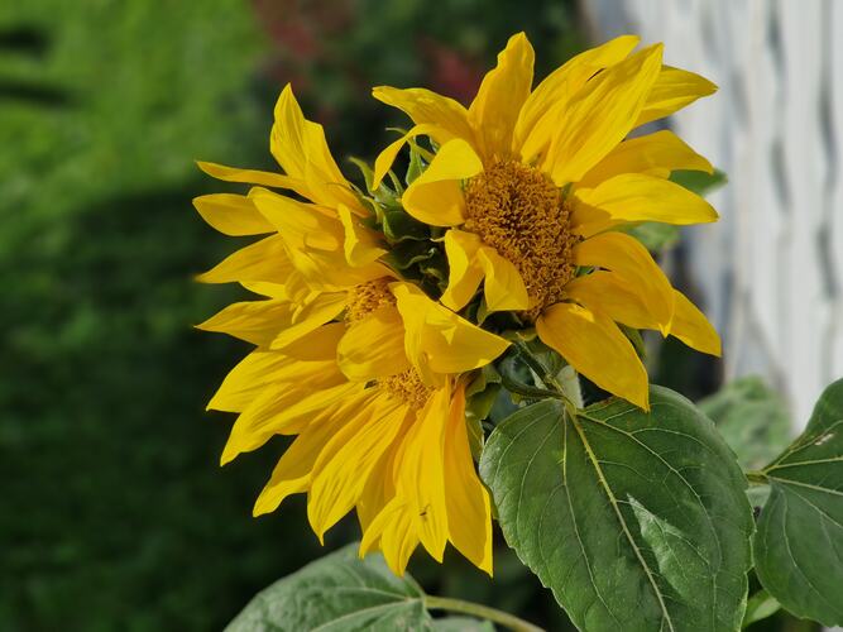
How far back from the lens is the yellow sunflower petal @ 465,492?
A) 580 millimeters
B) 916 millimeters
A) 580 millimeters
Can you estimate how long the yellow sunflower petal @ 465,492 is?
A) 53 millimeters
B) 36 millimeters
A) 53 millimeters
